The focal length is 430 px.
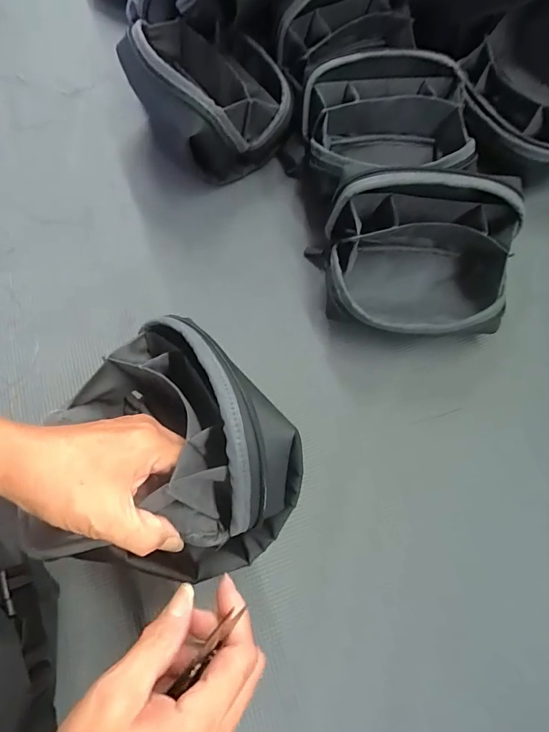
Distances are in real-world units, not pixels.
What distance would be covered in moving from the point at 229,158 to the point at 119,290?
0.191 m

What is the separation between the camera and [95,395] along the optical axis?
0.311m

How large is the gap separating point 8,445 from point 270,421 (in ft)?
0.437

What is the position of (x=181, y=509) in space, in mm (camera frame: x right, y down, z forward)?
(-52, 81, 241)

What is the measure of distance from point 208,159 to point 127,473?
36.7cm

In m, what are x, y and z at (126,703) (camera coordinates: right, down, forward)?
(-0.065, 0.147, 0.186)

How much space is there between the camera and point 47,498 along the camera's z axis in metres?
0.208

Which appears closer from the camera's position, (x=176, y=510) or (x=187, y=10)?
(x=176, y=510)

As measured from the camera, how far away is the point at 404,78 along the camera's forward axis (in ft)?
1.449

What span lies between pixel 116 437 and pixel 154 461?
0.024 meters

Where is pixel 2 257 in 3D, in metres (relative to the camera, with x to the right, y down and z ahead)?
(-0.288, -0.115, 0.452)

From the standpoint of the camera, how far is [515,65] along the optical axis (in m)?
0.488

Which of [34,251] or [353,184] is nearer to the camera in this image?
[353,184]

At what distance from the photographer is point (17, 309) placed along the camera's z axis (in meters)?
0.440

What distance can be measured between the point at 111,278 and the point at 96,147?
20.2 centimetres

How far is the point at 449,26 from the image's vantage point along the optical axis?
48.5 cm

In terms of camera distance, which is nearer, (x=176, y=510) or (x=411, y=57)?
(x=176, y=510)

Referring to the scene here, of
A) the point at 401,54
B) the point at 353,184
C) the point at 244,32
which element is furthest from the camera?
the point at 244,32

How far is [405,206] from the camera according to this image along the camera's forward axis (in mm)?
381

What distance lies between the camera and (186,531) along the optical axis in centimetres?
24.3

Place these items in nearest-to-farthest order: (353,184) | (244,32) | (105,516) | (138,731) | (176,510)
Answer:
(138,731)
(105,516)
(176,510)
(353,184)
(244,32)

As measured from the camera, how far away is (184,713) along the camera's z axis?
184 mm

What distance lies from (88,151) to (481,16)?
481mm
